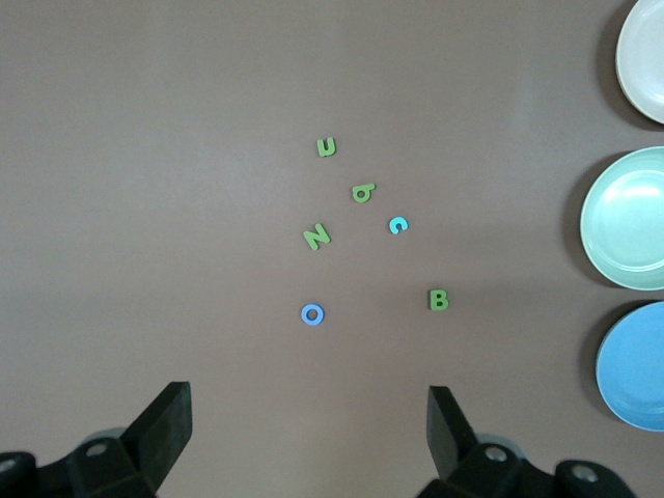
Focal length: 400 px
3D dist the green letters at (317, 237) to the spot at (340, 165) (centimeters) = 10.8
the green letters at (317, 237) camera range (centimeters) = 58.9
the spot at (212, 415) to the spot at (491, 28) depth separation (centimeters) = 8.6
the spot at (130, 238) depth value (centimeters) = 60.3
